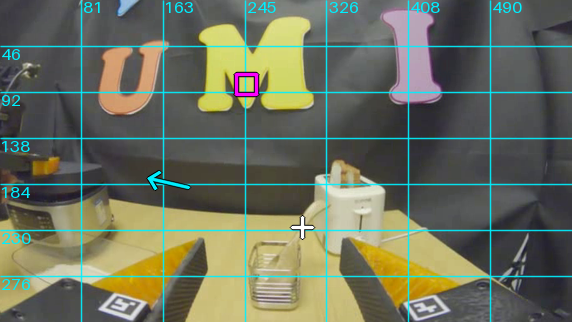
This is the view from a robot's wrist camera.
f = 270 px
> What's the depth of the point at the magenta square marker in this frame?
74.3 cm
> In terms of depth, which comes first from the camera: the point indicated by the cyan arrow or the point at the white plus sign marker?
The point at the white plus sign marker
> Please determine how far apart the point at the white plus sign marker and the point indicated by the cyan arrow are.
63.4 cm
